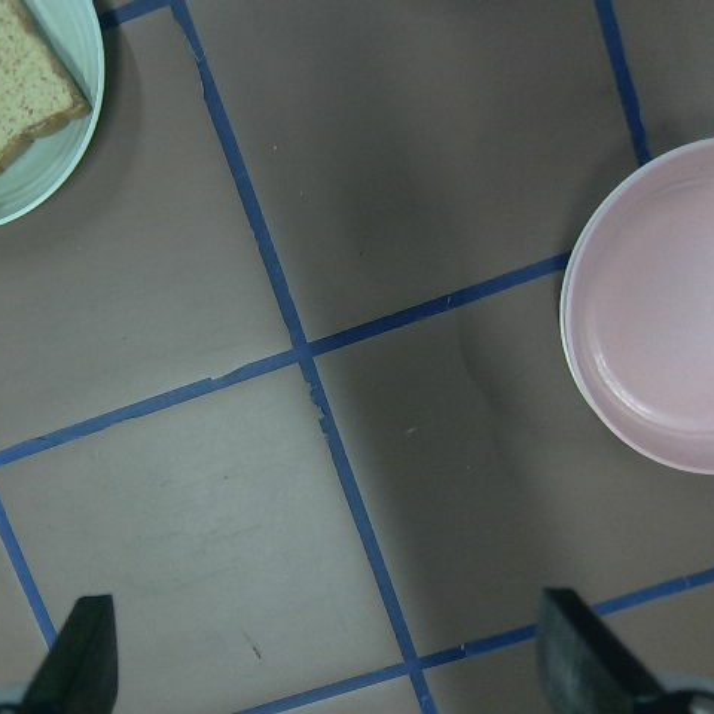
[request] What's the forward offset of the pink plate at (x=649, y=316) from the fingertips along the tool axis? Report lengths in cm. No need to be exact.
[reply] 28 cm.
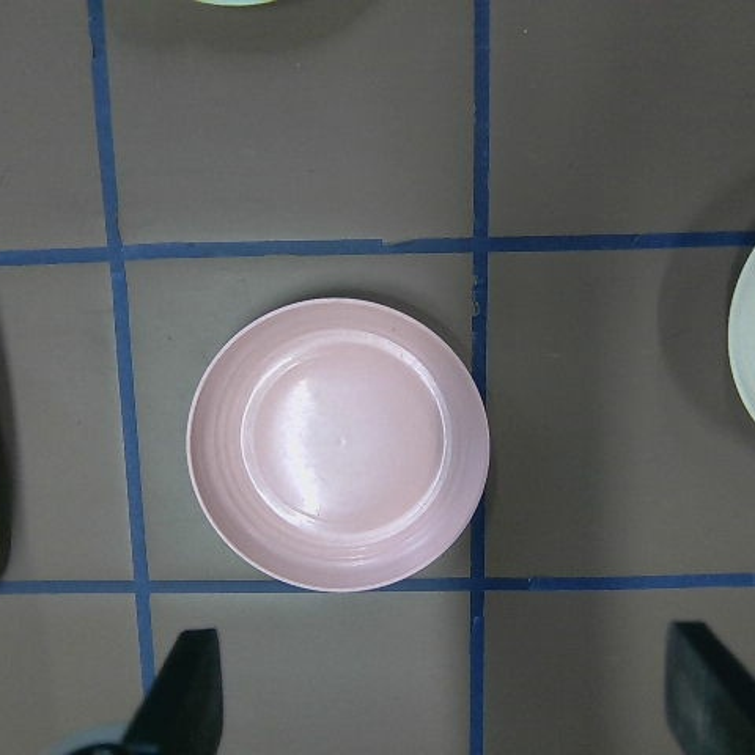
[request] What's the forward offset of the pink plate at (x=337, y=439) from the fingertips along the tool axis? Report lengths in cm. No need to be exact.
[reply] 35 cm.
